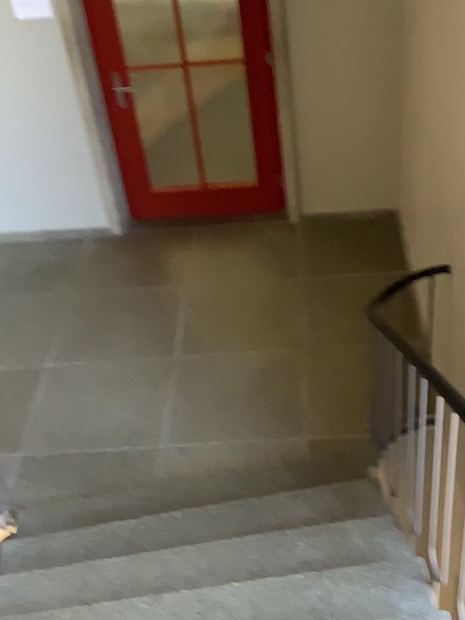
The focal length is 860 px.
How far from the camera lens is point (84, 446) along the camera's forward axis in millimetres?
4489

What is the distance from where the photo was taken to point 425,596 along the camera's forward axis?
2833mm

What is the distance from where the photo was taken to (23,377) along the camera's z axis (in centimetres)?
496

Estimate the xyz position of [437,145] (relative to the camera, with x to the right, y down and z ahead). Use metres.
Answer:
(0.96, -0.77, 3.98)

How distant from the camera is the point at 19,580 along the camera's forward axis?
3428mm

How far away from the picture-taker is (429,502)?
9.37 ft

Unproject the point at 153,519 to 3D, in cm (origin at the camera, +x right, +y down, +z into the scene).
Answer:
(-35, 92, 386)

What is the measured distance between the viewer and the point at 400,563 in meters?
3.09

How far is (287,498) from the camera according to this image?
383 cm

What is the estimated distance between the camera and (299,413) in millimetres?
4493

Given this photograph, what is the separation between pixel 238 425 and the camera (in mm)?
4491
